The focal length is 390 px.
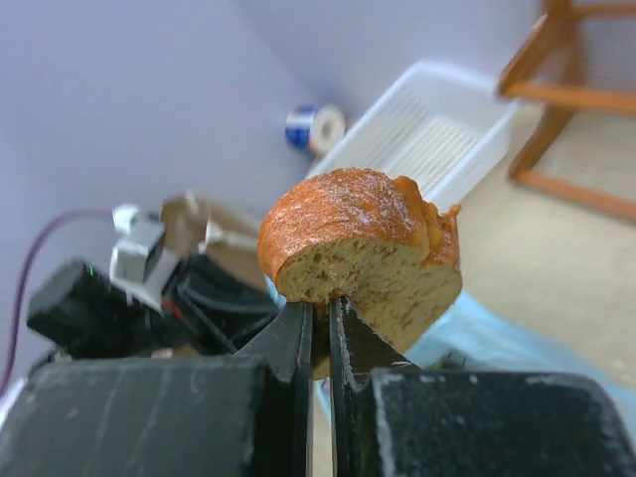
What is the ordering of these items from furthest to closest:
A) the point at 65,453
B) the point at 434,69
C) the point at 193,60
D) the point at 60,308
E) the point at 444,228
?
the point at 193,60 > the point at 434,69 > the point at 60,308 > the point at 444,228 > the point at 65,453

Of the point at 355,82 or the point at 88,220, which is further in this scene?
the point at 355,82

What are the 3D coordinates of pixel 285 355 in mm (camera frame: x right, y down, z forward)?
(-8, 23, 81)

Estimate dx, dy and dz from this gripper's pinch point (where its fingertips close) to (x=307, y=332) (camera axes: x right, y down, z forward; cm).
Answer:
(-0.3, 0.4, -5.3)

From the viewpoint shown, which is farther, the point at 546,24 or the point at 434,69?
the point at 434,69

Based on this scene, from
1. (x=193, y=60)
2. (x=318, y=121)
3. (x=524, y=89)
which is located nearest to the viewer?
(x=524, y=89)

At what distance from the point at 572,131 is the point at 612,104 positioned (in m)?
0.199

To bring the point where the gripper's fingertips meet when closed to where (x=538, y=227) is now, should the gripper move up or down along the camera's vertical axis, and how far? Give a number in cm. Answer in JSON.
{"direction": "up", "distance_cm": 4.3}

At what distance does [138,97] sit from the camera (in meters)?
0.711

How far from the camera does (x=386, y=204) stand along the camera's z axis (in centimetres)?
12.6

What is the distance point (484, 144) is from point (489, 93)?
10.1 centimetres

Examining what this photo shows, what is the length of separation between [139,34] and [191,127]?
18.0 centimetres

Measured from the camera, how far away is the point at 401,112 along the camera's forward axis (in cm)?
74.9

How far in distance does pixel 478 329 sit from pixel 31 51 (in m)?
0.785

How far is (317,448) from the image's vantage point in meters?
0.596

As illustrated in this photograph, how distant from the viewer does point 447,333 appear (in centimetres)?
55.0

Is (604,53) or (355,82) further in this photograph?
(355,82)

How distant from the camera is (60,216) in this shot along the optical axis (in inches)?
26.32

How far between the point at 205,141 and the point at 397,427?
853 mm

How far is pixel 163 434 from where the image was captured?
3.0 cm

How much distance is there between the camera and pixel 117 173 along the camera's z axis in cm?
71.2

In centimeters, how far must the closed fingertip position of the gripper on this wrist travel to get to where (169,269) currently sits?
24.7

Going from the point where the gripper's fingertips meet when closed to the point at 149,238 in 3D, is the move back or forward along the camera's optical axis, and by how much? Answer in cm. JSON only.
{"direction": "forward", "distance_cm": 17.2}

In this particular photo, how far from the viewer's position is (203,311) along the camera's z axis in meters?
0.350

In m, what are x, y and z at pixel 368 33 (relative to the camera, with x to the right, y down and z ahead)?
(0.076, -0.381, 0.699)

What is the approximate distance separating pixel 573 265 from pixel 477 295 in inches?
4.97

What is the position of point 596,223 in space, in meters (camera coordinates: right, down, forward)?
(0.350, -0.028, 0.499)
